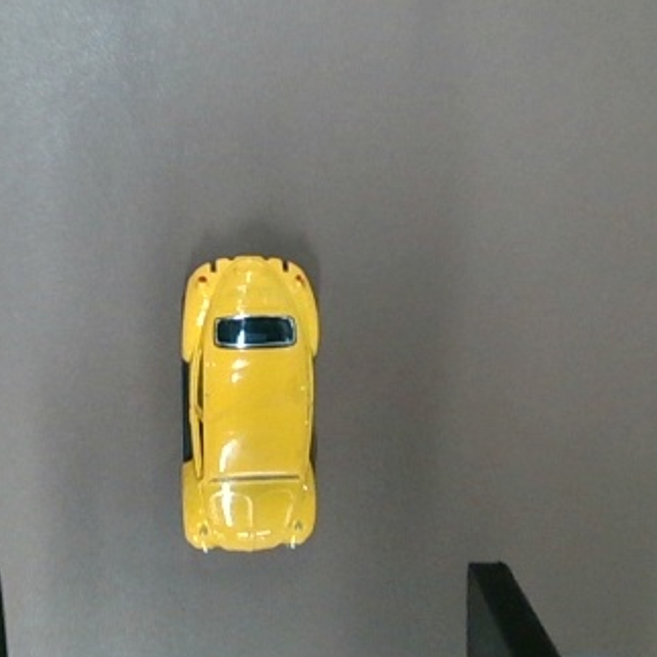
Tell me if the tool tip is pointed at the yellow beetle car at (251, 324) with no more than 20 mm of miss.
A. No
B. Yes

A

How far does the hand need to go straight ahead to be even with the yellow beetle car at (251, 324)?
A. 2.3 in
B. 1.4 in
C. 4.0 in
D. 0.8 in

C

